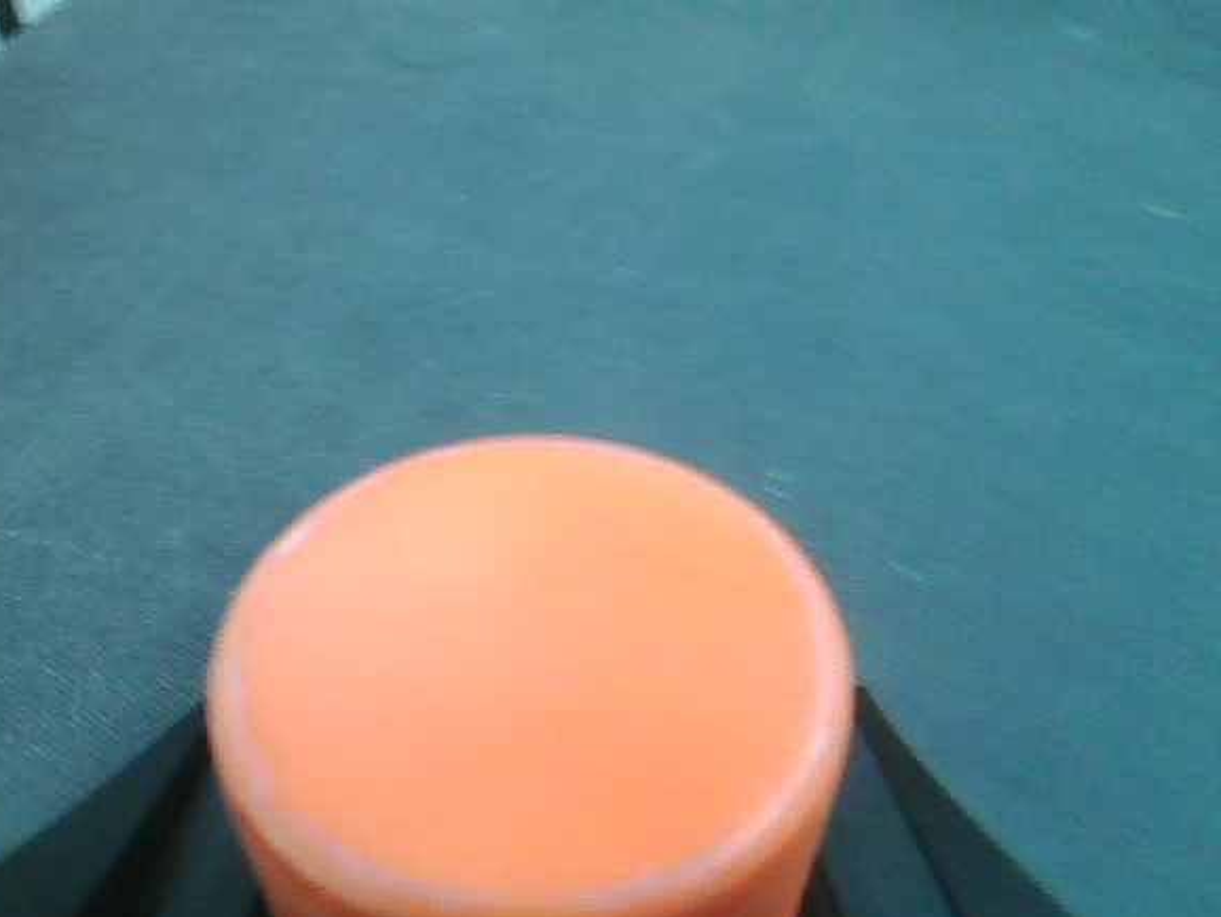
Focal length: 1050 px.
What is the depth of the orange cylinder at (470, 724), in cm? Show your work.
Actual size ≈ 4.5 cm
Edge pixels: (208, 724), (852, 724)
Apparent size = 852 - 208 = 644 px
Distance = focal length · actual size / apparent size = 1050 · 4.5 / 644 = 7.3 cm
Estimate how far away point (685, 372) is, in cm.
27.1
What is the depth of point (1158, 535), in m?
0.243
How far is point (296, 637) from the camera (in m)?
0.079
